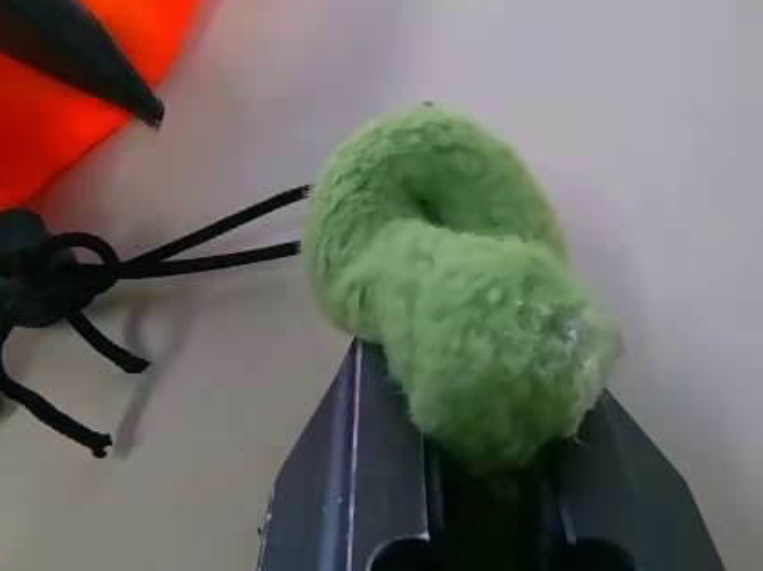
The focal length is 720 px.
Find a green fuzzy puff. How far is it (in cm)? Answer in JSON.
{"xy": [434, 241], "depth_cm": 7.7}
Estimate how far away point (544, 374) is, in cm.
6.2
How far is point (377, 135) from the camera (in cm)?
8.9
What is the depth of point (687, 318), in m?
0.110
